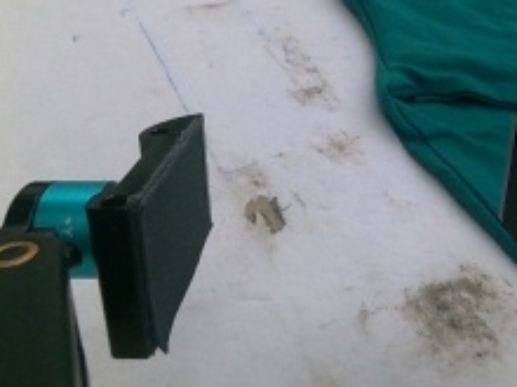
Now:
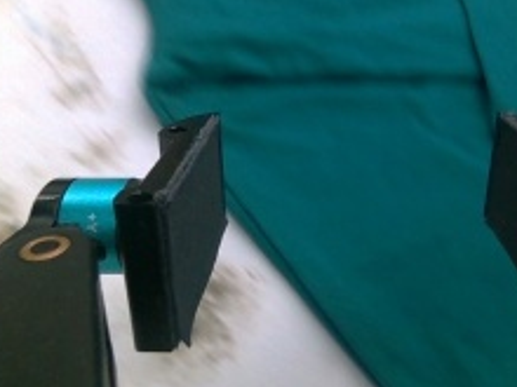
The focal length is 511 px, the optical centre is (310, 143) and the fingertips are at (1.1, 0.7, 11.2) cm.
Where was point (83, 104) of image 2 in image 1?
[319, 105]
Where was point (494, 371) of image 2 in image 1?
out of view
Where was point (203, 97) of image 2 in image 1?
[435, 111]
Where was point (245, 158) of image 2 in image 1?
[488, 172]
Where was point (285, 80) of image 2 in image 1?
[514, 106]
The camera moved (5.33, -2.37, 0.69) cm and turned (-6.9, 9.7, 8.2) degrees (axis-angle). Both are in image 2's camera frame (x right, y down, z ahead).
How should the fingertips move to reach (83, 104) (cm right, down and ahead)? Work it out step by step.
In image 1: (319, 105)
Lens distortion: small
With the camera's turn undone = (319, 105) rotated by (6.9, -9.7, -8.2) degrees = (221, 47)
Disparity in x = 221 − 83 = 138 px
Pixels from centre = 221 − 310 = -89 px
Depth = (focal length × move right − pixels from centre × move ahead) / disparity = (511 × 5.33 − (-89) × 0.69) / 138 = (2723.63 − (-61.41)) / 138 = 2785.04 / 138 = 20.2 cm
Right of the camera = (x − centre x) × depth / focal length = (83 − 310) × 20.2 / 511 = -9.0 cm
Down from the camera = (y − centre y) × depth / focal length = (104 − 143) × 20.2 / 511 = -1.5 cm
From the fingertips = (right, down, depth) − fingertips = (-9.0, -1.5, 20.2) − (1.1, 0.7, 11.2) = (-10.1, -2.2, 9.0) cm
Between the fingers? no
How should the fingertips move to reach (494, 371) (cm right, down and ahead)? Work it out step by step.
In image 1: out of view, so can't triangulate
Depth by eye ≈ 13.4 cm
Right of the camera = (x − centre x) × depth / focal length = (494 − 310) × 13.4 / 511 = 4.8 cm
Down from the camera = (y − centre y) × depth / focal length = (371 − 143) × 13.4 / 511 = 6.0 cm
From the fingertips = (right, down, depth) − fingertips = (4.8, 6.0, 13.4) − (1.1, 0.7, 11.2) = (3.7, 5.3, 2.2) cm
Between the fingers? no
